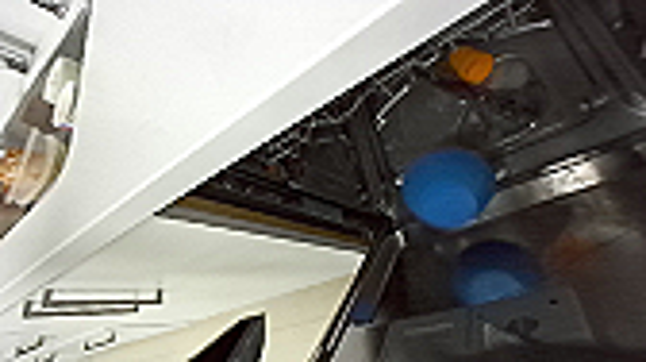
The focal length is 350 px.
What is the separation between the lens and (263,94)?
23.8 centimetres

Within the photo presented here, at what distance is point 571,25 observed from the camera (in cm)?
71.6

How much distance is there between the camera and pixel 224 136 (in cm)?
26.8

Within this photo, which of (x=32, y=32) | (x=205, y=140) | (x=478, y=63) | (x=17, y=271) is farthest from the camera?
(x=32, y=32)

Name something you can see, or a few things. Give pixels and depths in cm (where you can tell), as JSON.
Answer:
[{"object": "dishwasher", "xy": [482, 144]}, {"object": "blue bowl", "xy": [447, 186]}, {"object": "orange bowl", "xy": [471, 63], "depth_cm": 82.6}, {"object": "counter", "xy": [213, 117]}]

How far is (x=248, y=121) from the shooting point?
25.5 cm

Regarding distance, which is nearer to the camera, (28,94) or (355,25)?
(355,25)

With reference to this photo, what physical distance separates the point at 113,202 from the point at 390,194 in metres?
0.660

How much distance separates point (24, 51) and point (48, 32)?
0.123 metres

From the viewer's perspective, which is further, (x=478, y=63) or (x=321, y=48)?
(x=478, y=63)

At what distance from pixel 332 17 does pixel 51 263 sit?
0.577 meters

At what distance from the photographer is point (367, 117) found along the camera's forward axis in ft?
3.044

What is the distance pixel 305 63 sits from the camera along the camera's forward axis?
0.719 feet

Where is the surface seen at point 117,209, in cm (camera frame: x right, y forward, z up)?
(-21.5, 36.5, -3.0)

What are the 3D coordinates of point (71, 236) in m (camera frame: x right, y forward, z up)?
(-0.324, 0.448, -0.072)

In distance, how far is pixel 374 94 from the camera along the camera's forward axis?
931 mm

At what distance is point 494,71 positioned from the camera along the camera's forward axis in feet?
2.657

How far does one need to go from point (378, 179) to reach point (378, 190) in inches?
1.23
